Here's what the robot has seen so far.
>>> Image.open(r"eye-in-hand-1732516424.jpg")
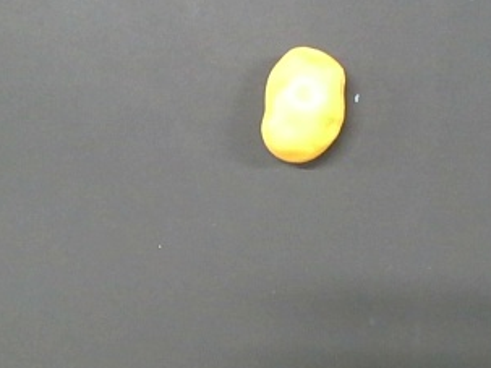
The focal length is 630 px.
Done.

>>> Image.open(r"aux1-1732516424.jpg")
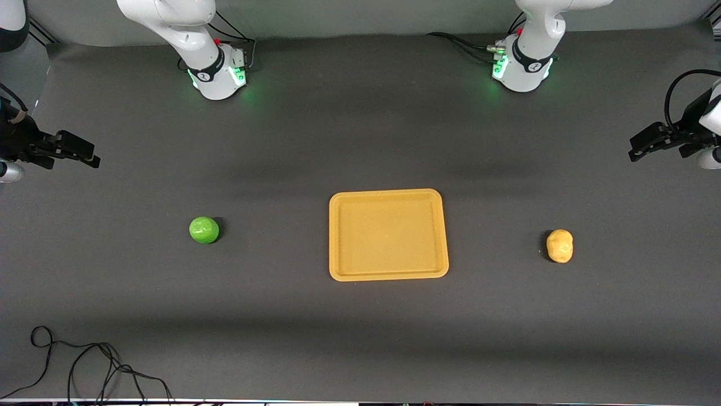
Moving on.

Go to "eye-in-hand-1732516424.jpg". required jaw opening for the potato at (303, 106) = 6.6 cm
